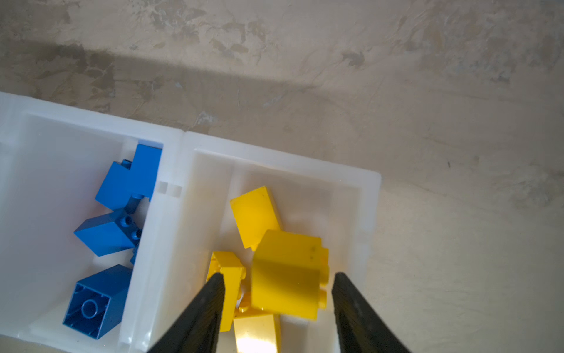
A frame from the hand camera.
Suppose the yellow lego at (x=253, y=207) is pushed on its right side, camera view. Does it slide toward the blue lego at (x=95, y=311)? yes
Would nudging the yellow lego at (x=253, y=207) leftward in the camera's view give it more room from the blue lego at (x=95, y=311)? no
To get the blue lego at (x=95, y=311) sharp after focusing on the yellow brick at (x=290, y=259), would the focus have to move farther out? yes
Which statement about distance from the camera is false: the yellow brick at (x=290, y=259) is nearer or the blue lego at (x=95, y=311) is nearer? the blue lego is nearer
